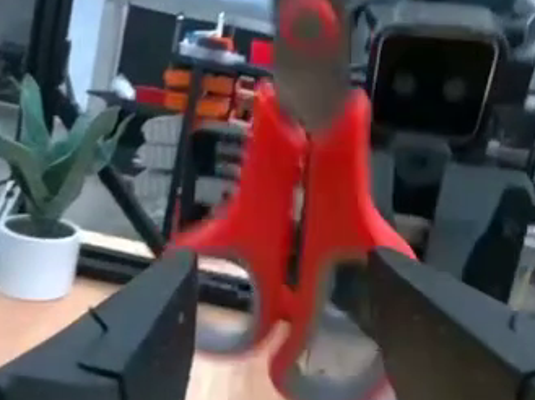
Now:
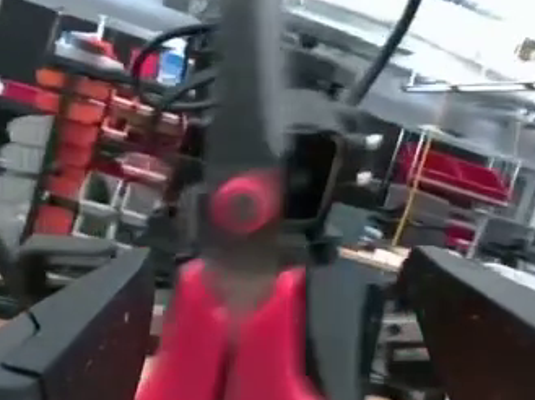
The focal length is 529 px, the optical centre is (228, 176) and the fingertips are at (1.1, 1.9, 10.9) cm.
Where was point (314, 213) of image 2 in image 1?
[470, 130]
